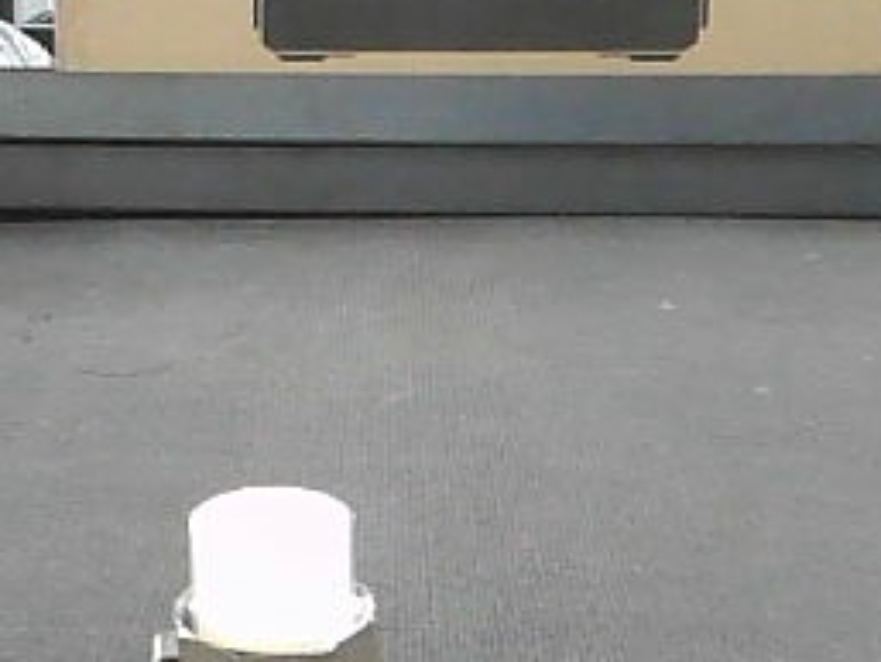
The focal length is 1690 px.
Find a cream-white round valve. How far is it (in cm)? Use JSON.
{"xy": [269, 543], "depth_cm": 32.6}
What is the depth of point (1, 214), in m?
0.98
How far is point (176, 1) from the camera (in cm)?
95.5
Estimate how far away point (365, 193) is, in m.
0.95
